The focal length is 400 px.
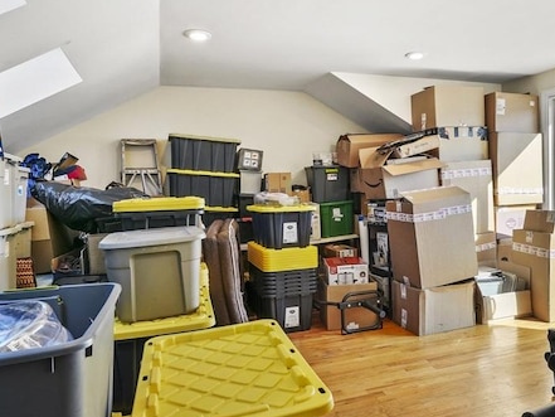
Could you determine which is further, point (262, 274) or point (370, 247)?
point (370, 247)

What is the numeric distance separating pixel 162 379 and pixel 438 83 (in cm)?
388

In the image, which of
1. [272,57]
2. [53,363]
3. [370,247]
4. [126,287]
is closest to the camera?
[53,363]

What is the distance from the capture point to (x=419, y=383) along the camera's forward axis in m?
2.32

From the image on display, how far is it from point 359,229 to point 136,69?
245 centimetres

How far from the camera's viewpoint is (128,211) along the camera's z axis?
1.95m

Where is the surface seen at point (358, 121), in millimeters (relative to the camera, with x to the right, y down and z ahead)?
(935, -1000, 4528)

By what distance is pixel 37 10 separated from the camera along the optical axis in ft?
5.87

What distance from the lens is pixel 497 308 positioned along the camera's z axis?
317cm

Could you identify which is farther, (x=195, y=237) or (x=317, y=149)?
(x=317, y=149)

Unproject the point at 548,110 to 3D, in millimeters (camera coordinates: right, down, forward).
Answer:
(2655, -964, 3655)

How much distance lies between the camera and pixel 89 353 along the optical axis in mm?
717

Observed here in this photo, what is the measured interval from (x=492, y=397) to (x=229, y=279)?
1.85 m

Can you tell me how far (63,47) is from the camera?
2.31 m

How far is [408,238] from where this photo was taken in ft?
10.3

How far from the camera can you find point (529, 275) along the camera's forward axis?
3261 mm

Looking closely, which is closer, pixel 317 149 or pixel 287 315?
pixel 287 315

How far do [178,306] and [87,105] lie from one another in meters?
2.55

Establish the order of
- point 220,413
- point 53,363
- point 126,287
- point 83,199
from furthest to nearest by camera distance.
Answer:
point 83,199, point 126,287, point 220,413, point 53,363

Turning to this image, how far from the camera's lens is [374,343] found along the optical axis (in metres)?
2.95

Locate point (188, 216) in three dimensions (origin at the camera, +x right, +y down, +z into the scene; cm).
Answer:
(-43, 4, 205)

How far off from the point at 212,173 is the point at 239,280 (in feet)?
3.70

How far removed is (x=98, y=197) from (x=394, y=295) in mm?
2387
